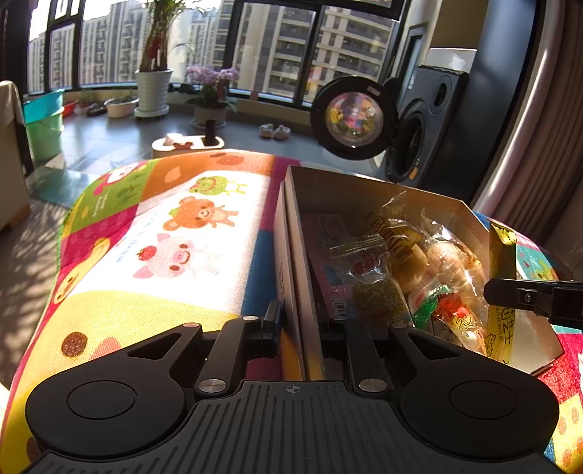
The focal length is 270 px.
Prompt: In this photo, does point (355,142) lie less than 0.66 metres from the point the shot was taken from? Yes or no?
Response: No

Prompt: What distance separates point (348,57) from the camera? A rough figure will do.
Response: ~1.9 metres

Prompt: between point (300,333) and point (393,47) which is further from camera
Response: Point (393,47)

